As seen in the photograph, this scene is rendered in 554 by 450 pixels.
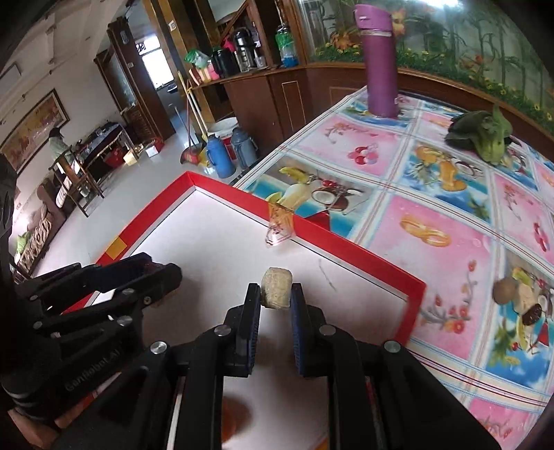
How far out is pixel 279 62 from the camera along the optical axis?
1.054 metres

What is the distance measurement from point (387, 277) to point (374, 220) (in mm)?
70

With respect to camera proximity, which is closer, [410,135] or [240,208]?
[240,208]

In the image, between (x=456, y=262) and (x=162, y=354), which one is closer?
(x=162, y=354)

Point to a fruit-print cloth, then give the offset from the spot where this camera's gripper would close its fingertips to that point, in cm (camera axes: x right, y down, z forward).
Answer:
(450,214), offset (17.8, -5.7, 3.3)

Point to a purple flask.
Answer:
(379, 62)

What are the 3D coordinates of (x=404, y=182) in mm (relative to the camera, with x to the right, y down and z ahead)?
(146, -58, 203)

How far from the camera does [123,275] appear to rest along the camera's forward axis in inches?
5.09

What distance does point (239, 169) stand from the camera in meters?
1.639

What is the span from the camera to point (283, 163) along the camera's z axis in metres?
0.253

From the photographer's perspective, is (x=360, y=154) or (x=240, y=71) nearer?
(x=360, y=154)

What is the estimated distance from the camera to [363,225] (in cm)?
18.3

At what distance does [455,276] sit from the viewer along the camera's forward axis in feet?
0.418

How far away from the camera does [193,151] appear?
1943 millimetres

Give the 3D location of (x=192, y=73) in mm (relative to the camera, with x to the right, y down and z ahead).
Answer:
(-683, -1335, 1298)

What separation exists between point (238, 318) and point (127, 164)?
12.548ft

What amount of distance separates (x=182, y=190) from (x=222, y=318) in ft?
0.523

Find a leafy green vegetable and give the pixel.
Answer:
(485,136)

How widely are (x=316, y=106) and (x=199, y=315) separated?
1.403 m

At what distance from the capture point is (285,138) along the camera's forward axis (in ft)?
4.550
